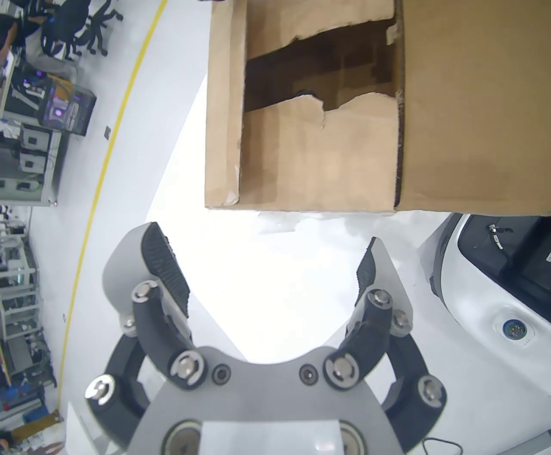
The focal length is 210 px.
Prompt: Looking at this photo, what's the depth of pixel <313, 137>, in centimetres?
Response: 20.4 centimetres.

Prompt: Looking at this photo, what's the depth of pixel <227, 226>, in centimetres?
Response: 48.1 centimetres.

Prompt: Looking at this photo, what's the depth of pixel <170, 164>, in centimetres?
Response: 56.8 centimetres.

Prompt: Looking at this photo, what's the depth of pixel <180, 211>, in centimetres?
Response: 55.5 centimetres.

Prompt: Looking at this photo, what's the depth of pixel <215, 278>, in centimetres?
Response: 50.5 centimetres.

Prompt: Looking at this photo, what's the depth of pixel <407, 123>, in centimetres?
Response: 16.7 centimetres.

